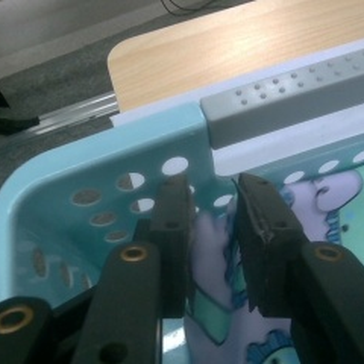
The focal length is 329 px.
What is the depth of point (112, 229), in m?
0.106
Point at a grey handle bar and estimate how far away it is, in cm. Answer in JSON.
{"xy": [328, 87], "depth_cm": 9.9}
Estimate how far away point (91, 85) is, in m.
1.152
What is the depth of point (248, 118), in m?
0.101
